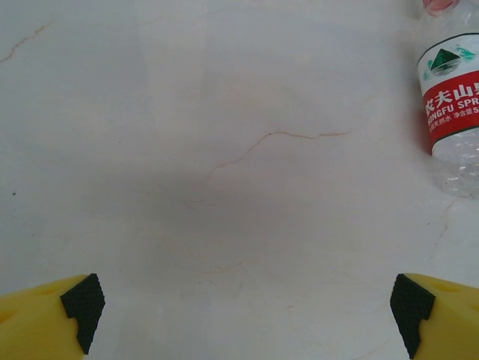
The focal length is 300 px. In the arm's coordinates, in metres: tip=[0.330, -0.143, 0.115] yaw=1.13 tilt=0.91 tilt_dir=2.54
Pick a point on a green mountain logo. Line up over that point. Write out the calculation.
Green mountain logo: at (446, 61)
Where the gripper would land: (213, 303)
Gap right in the image ≈ 0.182 m
Gap up in the image ≈ 0.182 m
Image right, in the arm's axes = (cos(yaw), sin(yaw)) = (cos(1.13), sin(1.13)) = (0.427, 0.904)
Image up, in the arm's axes = (-sin(yaw), cos(yaw)) = (-0.904, 0.427)
Move = gap right × image right + gap up × image up = 0.182 × (0.427, 0.904) + 0.182 × (-0.904, 0.427) = (-0.087, 0.242) m
Goal = tip + move = (0.330, -0.143) + (-0.087, 0.242) = (0.243, 0.099) m
Length of the move = √((-0.087)² + 0.242²) = 0.257 m
Lined up before moving (within 0.02 m)? 0.257 ≥ 0.02, so no
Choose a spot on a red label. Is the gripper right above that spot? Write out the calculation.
Red label: at (451, 103)
Where the gripper would land: (213, 303)
Gap right in the image ≈ 0.177 m
Gap up in the image ≈ 0.142 m
Image right, in the arm's axes = (cos(yaw), sin(yaw)) = (cos(1.13), sin(1.13)) = (0.427, 0.904)
Image up, in the arm's axes = (-sin(yaw), cos(yaw)) = (-0.904, 0.427)
Move = gap right × image right + gap up × image up = 0.177 × (0.427, 0.904) + 0.142 × (-0.904, 0.427) = (-0.053, 0.221) m
Goal = tip + move = (0.330, -0.143) + (-0.053, 0.221) = (0.277, 0.078) m
Length of the move = √((-0.053)² + 0.221²) = 0.227 m
Lined up (within 0.02 m)? 0.227 ≥ 0.02, so no
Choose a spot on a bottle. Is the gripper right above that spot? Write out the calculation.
Bottle: at (447, 31)
Where the gripper would land: (213, 303)
Gap right in the image ≈ 0.193 m
Gap up in the image ≈ 0.217 m
Image right, in the arm's axes = (cos(yaw), sin(yaw)) = (cos(1.13), sin(1.13)) = (0.427, 0.904)
Image up, in the arm's axes = (-sin(yaw), cos(yaw)) = (-0.904, 0.427)
Move = gap right × image right + gap up × image up = 0.193 × (0.427, 0.904) + 0.217 × (-0.904, 0.427) = (-0.114, 0.267) m
Goal = tip + move = (0.330, -0.143) + (-0.114, 0.267) = (0.216, 0.124) m
Length of the move = √((-0.114)² + 0.267²) = 0.290 m
Lined up (within 0.02 m)? 0.290 ≥ 0.02, so no
